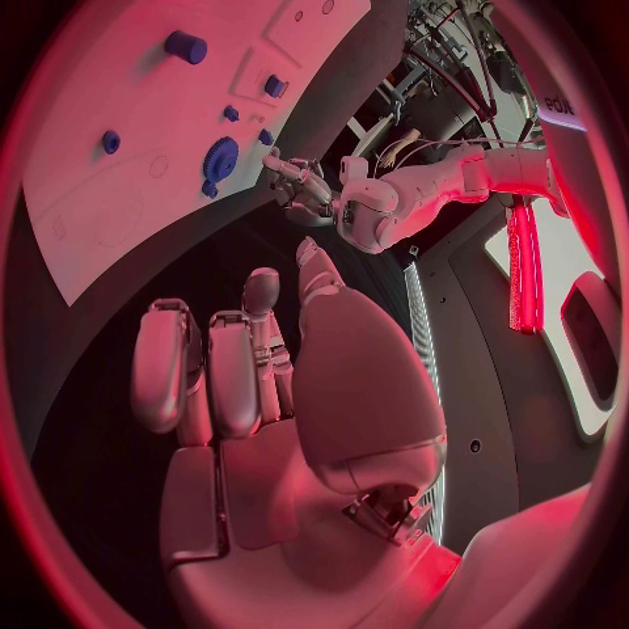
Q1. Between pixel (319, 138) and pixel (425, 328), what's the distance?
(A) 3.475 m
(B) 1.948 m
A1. (B) 1.948 m

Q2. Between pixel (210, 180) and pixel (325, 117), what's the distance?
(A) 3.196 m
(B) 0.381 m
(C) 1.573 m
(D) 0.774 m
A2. (B) 0.381 m

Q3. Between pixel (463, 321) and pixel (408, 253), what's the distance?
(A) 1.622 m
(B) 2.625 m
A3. (A) 1.622 m

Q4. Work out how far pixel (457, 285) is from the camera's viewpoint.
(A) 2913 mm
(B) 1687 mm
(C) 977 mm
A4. (B) 1687 mm

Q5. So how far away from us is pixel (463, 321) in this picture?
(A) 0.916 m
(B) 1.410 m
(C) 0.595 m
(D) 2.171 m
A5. (B) 1.410 m

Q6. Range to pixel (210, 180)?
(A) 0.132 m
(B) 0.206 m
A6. (B) 0.206 m

